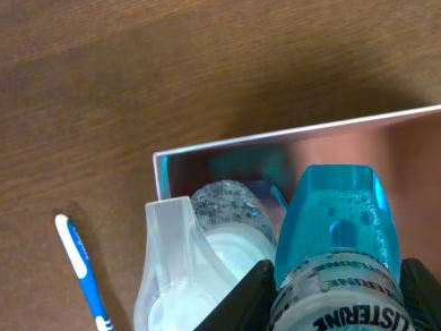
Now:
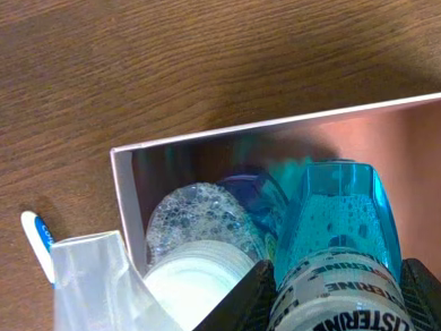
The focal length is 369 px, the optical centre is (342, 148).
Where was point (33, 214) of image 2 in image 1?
[65, 217]
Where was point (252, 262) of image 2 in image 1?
[268, 240]
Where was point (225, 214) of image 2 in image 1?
[244, 205]
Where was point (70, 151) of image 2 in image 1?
[99, 162]
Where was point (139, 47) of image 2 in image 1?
[163, 73]
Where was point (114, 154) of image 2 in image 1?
[155, 157]
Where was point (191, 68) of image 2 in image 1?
[207, 91]
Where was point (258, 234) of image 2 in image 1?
[269, 222]
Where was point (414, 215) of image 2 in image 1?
[399, 218]
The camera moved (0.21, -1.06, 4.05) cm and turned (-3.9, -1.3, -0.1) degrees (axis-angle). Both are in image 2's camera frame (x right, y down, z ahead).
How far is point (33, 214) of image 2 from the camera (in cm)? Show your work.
Same point in image 1: (65, 217)
Lens distortion: too large to triangulate
Depth by eye ≈ 23.7 cm
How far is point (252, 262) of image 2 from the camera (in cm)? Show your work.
Same point in image 1: (268, 240)
Lens distortion: small
Without the rotation = (268, 240) rotated by (3.9, 1.3, 0.1) degrees = (278, 213)
Parallax in y = 213 - 262 = -49 px
Pixels from centre = 213 - 148 = 65 px
Depth = (focal length · move down - pixels from centre · move ahead) / parallax = (369 · (-1.06) - 65 · 4.05) / (-49) = (-391.14 - 263.25) / (-49) = -654.39 / (-49) = 13.4 cm
